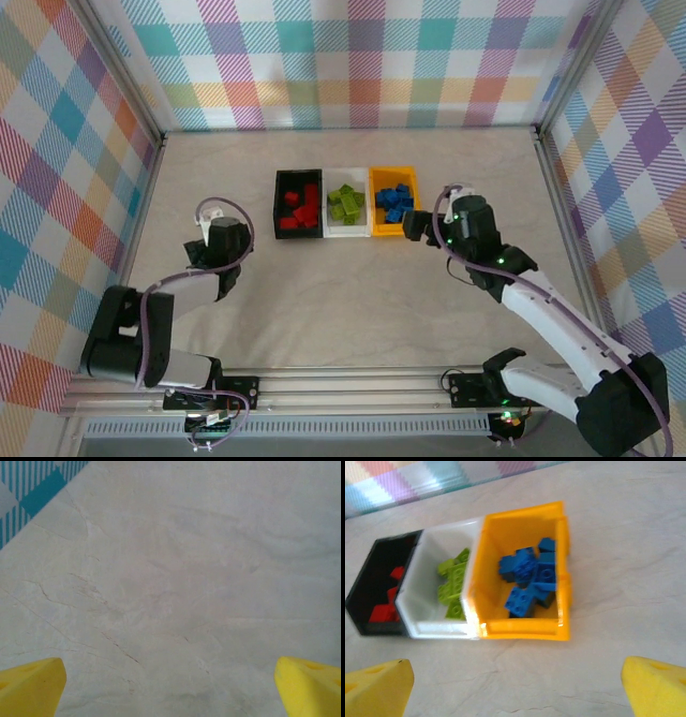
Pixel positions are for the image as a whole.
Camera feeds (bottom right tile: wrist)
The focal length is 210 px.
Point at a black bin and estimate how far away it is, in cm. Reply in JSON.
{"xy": [358, 605], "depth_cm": 36.1}
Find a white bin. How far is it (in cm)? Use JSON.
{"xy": [435, 631], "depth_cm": 30.8}
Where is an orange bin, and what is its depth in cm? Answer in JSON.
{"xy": [521, 631], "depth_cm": 26.4}
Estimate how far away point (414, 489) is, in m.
0.582
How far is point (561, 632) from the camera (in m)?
0.243
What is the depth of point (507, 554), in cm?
36.1
